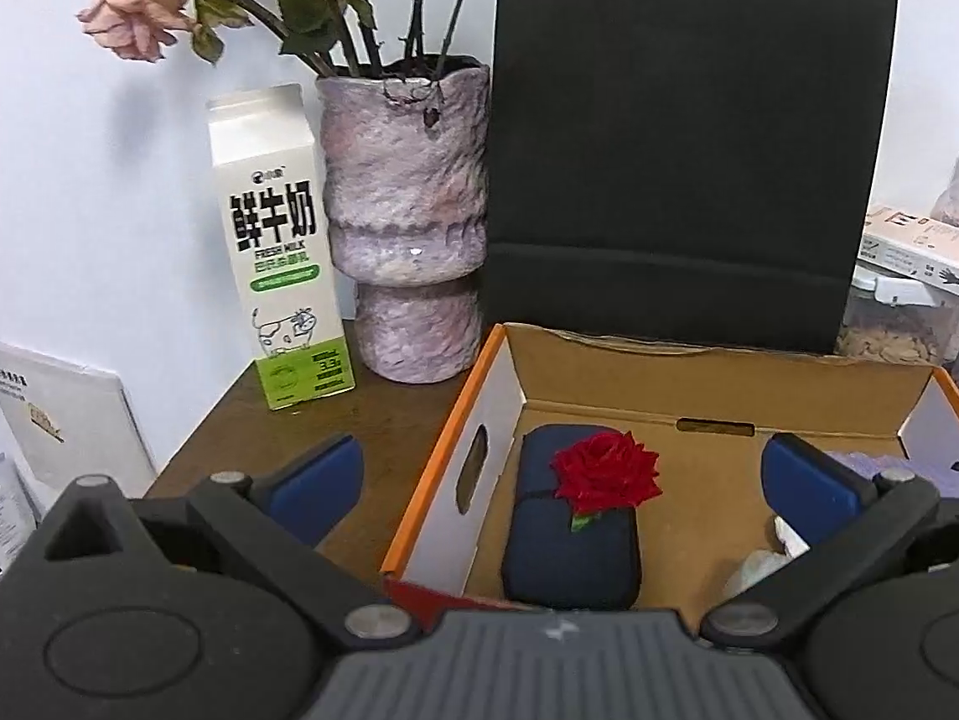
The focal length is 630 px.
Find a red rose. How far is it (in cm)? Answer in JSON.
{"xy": [606, 468], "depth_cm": 31.9}
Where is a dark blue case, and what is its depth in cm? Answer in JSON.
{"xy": [571, 544], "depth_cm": 30.2}
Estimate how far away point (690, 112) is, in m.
0.37
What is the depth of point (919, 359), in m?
0.43
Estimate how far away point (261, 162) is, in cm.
36.5
